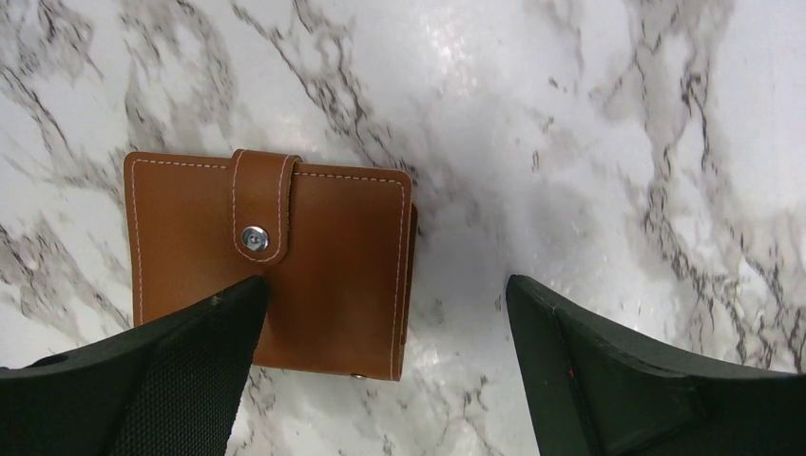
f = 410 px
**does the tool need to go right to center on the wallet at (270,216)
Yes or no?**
No.

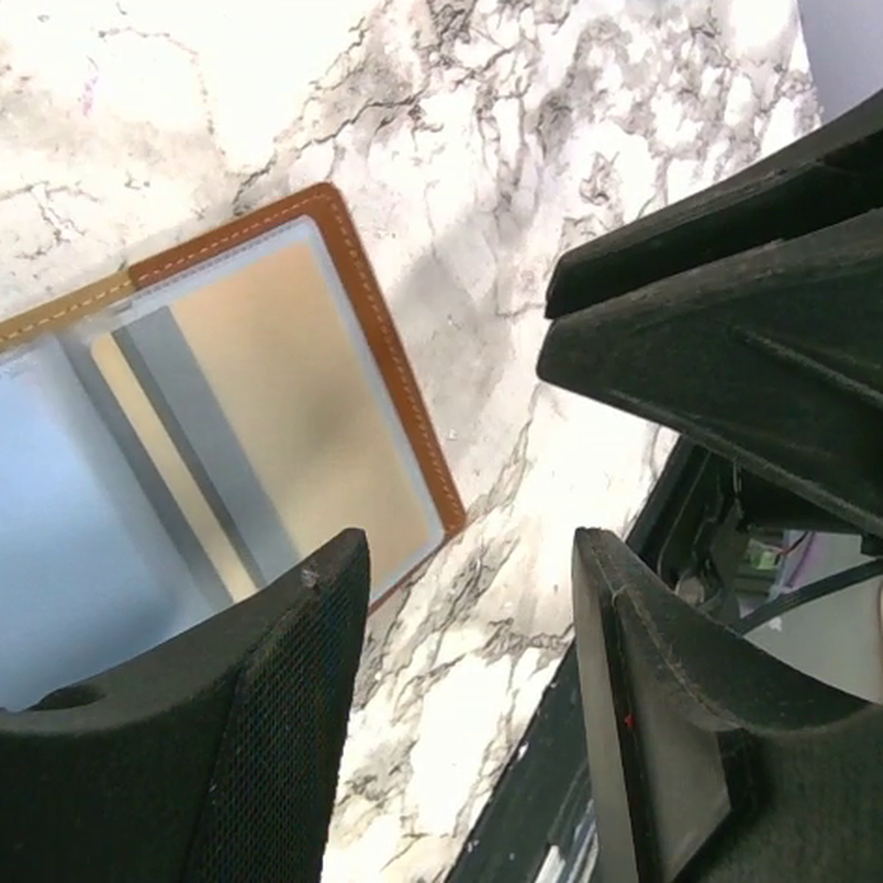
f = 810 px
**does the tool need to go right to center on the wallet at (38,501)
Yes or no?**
No.

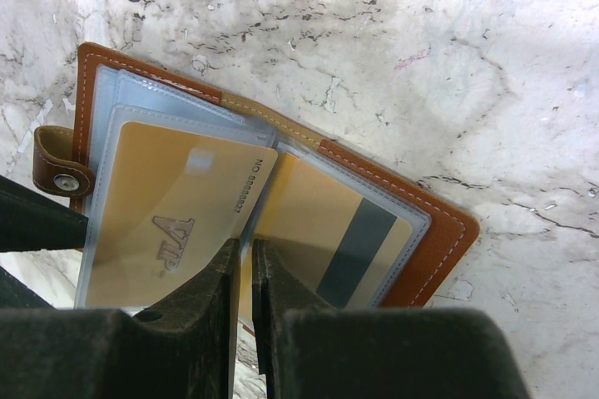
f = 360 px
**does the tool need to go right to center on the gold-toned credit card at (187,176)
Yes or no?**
No.

